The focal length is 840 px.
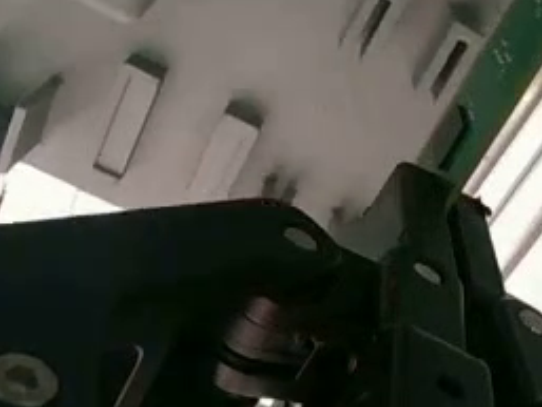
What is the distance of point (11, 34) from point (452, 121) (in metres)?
0.269

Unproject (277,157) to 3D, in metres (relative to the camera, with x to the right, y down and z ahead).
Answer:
(0.004, -0.021, 0.392)

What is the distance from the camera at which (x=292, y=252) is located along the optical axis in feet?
0.371

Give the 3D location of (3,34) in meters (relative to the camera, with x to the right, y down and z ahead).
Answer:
(-0.115, -0.073, 0.388)

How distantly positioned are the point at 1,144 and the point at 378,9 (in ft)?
0.565

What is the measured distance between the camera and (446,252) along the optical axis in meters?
0.132

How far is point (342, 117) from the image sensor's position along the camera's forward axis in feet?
1.246

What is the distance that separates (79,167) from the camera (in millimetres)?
409

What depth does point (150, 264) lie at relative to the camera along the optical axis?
9.9cm

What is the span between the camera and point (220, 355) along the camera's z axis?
113 mm

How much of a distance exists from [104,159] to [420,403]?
1.069 ft

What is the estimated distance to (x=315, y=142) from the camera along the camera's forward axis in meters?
0.387

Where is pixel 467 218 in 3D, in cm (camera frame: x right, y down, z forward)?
(3.7, 0.3, 15.3)

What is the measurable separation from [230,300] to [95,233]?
19 mm

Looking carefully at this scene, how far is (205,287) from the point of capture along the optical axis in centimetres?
10.2

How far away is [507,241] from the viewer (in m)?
0.403
